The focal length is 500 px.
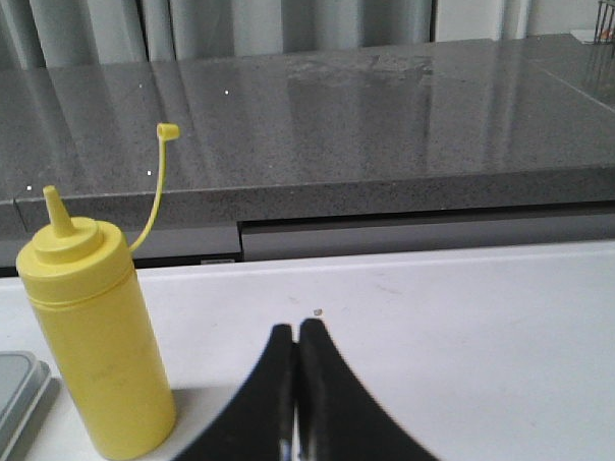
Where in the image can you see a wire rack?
[612, 20]

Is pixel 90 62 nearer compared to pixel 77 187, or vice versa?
pixel 77 187

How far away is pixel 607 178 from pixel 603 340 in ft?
0.55

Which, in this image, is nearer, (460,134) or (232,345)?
(232,345)

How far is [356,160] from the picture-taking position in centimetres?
55.5

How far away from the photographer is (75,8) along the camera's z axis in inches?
40.49

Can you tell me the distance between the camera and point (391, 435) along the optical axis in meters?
0.07

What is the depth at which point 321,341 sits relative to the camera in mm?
102

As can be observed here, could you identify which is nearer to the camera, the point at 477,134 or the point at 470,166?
the point at 470,166

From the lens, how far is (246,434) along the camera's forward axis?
71mm

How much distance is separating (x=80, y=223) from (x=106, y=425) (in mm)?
139

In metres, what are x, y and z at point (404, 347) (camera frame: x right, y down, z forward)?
(0.085, 0.102, 0.441)

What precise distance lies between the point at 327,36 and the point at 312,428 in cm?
109.3

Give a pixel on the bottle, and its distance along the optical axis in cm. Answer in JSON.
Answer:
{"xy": [97, 356], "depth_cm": 30.3}

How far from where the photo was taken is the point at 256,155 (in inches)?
23.01

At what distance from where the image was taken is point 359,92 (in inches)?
30.52

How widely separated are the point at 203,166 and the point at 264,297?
0.17m

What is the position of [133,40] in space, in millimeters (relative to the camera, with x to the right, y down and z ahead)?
(-356, -390, 1021)

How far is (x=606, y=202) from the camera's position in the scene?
0.56m
